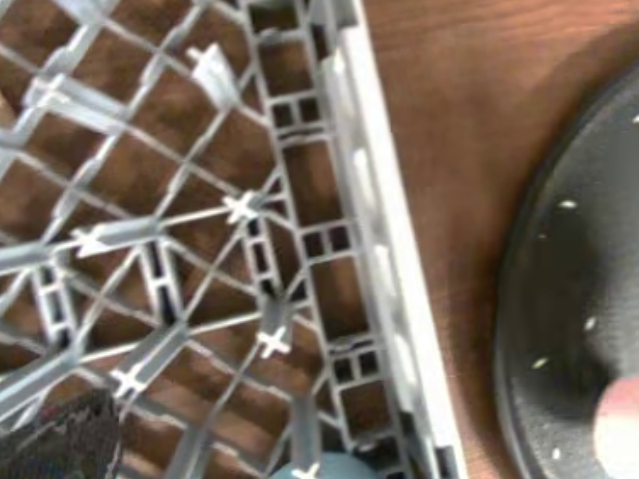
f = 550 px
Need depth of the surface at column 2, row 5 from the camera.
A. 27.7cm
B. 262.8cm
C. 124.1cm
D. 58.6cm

A. 27.7cm

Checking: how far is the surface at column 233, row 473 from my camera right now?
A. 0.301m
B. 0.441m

A. 0.301m

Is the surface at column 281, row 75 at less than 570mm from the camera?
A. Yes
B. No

A. Yes

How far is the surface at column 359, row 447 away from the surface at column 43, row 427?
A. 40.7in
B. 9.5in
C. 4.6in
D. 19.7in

B. 9.5in

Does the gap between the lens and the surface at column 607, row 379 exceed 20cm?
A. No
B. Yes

B. Yes

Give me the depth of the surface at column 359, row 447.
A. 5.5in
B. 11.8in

B. 11.8in

